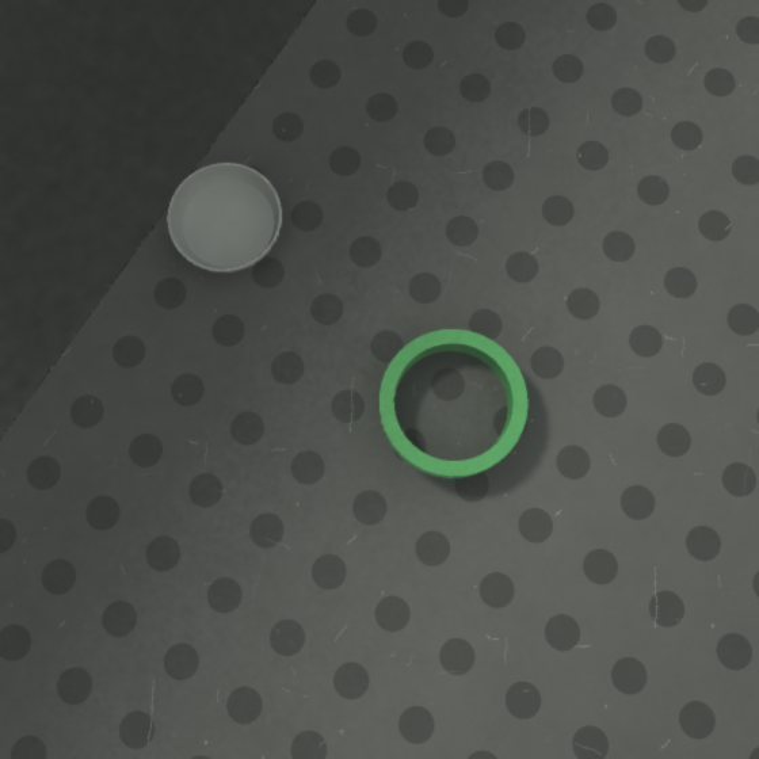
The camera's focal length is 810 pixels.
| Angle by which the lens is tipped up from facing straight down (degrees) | 10 |
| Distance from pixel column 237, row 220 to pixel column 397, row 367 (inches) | 6.1 |
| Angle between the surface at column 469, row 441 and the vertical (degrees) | 90 |
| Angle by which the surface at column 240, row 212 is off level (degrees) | 0 |
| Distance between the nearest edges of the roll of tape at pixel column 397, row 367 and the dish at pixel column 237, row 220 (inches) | 4.4 |
